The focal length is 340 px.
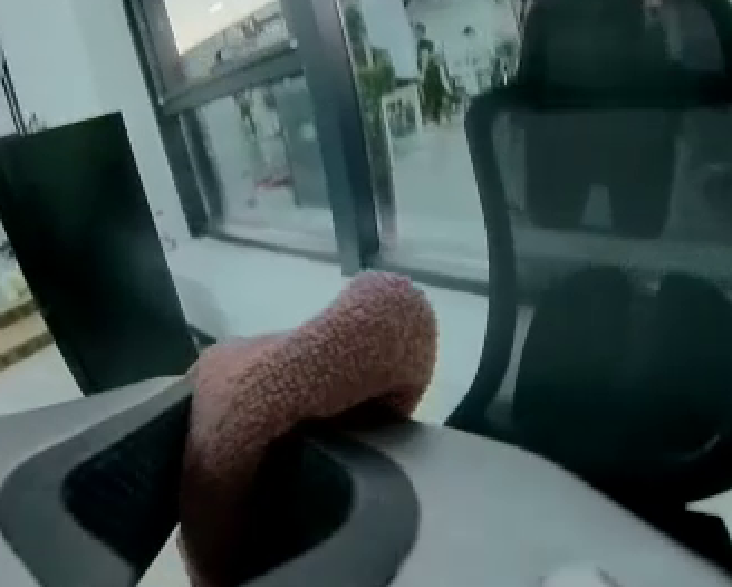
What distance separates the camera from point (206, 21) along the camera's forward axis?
85.5 centimetres

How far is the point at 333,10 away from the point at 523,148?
2.060ft

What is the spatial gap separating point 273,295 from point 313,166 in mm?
463

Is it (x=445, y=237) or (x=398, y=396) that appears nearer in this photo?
(x=398, y=396)

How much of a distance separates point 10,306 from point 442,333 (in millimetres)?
2309

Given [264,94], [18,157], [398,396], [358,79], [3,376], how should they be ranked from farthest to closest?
[3,376] → [264,94] → [358,79] → [18,157] → [398,396]

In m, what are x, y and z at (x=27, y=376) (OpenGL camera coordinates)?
(-1.649, -0.559, -1.190)

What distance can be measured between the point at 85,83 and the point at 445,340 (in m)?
1.634

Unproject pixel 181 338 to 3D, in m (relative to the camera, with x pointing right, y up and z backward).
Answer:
(-0.595, -0.175, -1.031)

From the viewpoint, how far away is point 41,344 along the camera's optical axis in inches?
52.89

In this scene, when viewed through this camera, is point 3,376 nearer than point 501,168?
No

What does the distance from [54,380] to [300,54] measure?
179.4 cm

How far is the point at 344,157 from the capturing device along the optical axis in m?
0.883

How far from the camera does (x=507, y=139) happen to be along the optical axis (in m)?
0.522

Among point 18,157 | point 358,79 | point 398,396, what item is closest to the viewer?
point 398,396

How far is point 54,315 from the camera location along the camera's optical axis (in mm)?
638

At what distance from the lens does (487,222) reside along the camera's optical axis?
550 millimetres

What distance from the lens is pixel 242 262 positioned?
4.188ft

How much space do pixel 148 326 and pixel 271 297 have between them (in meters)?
0.404

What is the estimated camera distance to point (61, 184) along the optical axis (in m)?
0.563

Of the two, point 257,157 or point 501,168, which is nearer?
point 501,168

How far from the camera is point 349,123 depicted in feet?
2.842

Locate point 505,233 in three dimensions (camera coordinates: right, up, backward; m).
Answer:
(0.217, 0.084, -0.542)
